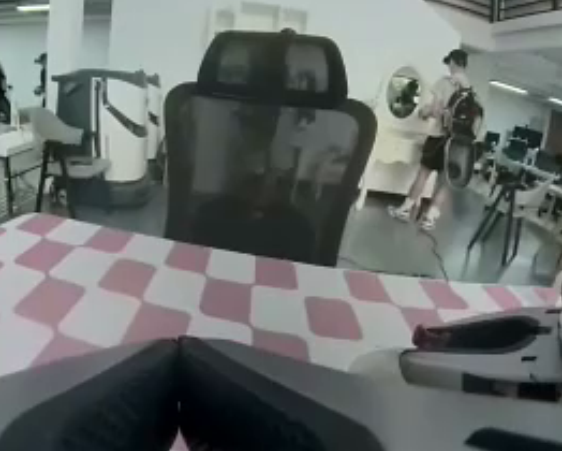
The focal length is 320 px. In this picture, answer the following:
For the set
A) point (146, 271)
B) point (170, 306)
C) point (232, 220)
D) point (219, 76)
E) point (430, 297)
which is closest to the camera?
point (170, 306)

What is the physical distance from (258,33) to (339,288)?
2.031ft

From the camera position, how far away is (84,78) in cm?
184.4

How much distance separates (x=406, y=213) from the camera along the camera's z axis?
3.480 m

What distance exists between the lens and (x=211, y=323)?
0.377 m

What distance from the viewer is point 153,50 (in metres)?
2.910

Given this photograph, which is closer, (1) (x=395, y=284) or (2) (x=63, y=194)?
(1) (x=395, y=284)

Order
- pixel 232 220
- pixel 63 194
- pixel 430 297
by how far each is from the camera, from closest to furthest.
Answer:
pixel 430 297 < pixel 232 220 < pixel 63 194

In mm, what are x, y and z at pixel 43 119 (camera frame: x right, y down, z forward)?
(-1492, -671, 1631)

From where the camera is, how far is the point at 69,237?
456 mm

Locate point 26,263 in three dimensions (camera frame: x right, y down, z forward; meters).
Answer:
(-0.346, 0.065, 0.364)

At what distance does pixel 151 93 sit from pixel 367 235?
2361 mm

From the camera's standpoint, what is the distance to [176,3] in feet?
9.077

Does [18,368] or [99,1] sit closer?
[18,368]

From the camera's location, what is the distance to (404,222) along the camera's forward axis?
3.429 meters

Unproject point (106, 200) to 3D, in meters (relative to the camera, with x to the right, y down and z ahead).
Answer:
(-1.337, -0.170, 2.262)

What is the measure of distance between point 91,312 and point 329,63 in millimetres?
706

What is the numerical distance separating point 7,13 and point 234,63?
20.334 feet

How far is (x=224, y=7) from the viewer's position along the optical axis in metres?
2.861

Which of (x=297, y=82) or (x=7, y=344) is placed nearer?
(x=7, y=344)

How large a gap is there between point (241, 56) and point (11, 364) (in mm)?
749

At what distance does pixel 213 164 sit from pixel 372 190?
3.426m

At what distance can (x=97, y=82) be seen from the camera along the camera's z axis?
1.876 metres
